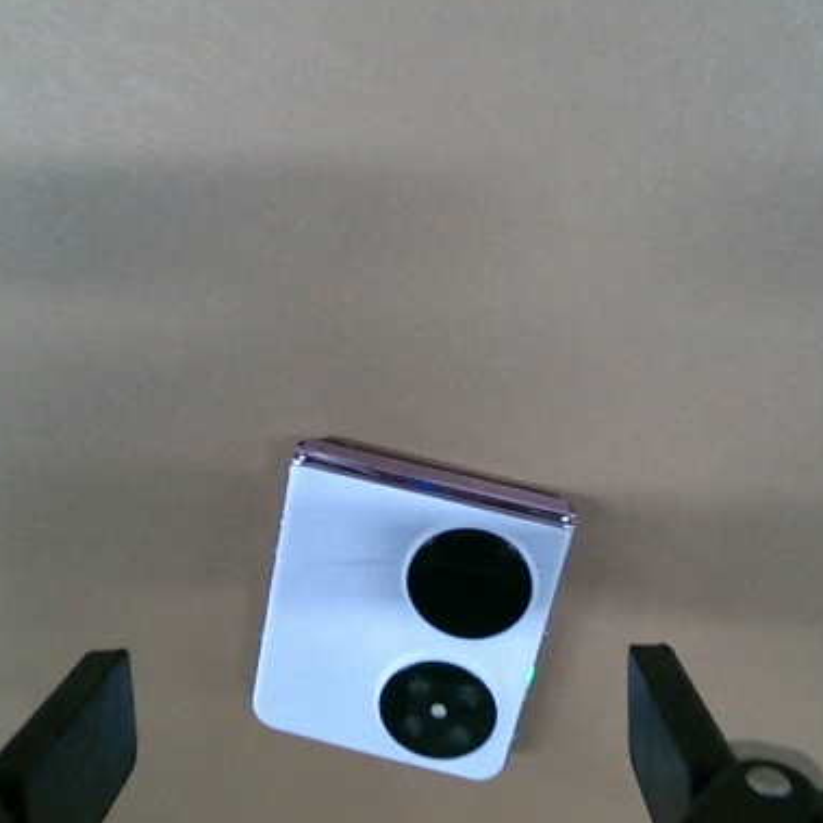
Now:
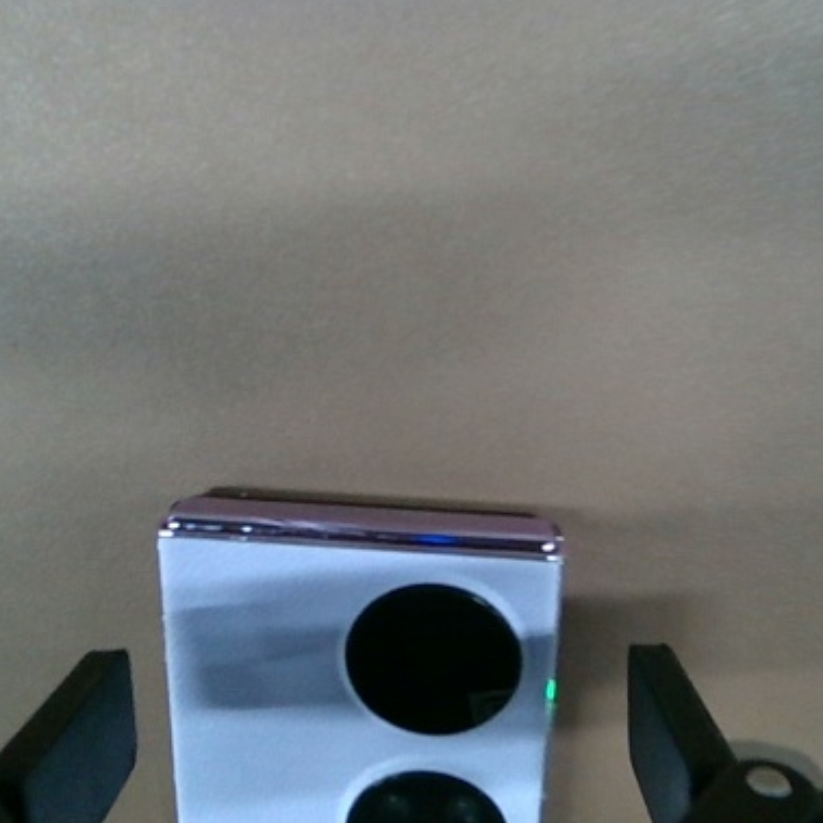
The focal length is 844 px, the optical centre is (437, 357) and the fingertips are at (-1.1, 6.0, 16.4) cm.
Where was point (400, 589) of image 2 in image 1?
[456, 529]
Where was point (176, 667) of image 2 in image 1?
[284, 559]
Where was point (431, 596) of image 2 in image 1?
[476, 537]
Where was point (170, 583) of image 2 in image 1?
[292, 498]
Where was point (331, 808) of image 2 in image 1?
[372, 680]
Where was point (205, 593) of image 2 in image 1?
[316, 509]
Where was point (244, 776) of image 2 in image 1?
[314, 646]
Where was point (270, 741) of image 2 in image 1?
[339, 624]
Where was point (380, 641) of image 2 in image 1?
[432, 563]
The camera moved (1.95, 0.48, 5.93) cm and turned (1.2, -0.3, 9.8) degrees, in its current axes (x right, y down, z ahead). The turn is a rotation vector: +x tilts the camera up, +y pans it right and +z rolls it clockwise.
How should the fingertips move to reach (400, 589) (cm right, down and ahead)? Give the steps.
In image 1: (456, 529)
Lens distortion: small
Without the rotation = (456, 529) rotated by (-1.2, 0.3, -9.8) degrees = (491, 541)
Parallax in x = 491 - 400 = 91 px
Pixels from centre = 491 - 437 = 54 px
Depth = (focal length × move right - pixels from centre × move ahead) / parallax = (844 × 1.95 - 54 × 5.93) / 91 = (1645.8 - 320.22) / 91 = 1325.58 / 91 = 14.6 cm
Right of the camera = (x - centre x) × depth / focal length = (400 - 437) × 14.6 / 844 = -0.6 cm
Down from the camera = (y - centre y) × depth / focal length = (589 - 357) × 14.6 / 844 = 4.0 cm
Offset = (right, down, depth) - fingertips = (-0.6, 4.0, 14.6) - (-1.1, 6.0, 16.4) = (0.5, -2.0, -1.8) cm
Would closing now pinch that exact spot? no
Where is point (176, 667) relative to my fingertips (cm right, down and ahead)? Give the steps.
In image 1: (284, 559)
Lens distortion: small
Without the rotation = (284, 559) rotated by (-1.2, 0.3, -9.8) degrees = (326, 600)
Parallax in x = 326 - 176 = 150 px
Pixels from centre = 326 - 437 = -111 px
Depth = (focal length × move right - pixels from centre × move ahead) / parallax = (844 × 1.95 - (-111) × 5.93) / 150 = (1645.8 - (-658.23)) / 150 = 2304.03 / 150 = 15.4 cm
Right of the camera = (x - centre x) × depth / focal length = (176 - 437) × 15.4 / 844 = -4.8 cm
Down from the camera = (y - centre y) × depth / focal length = (667 - 357) × 15.4 / 844 = 5.7 cm
Offset = (right, down, depth) - fingertips = (-4.8, 5.7, 15.4) - (-1.1, 6.0, 16.4) = (-3.7, -0.3, -1.0) cm
Would closing now pinch that exact spot? maybe
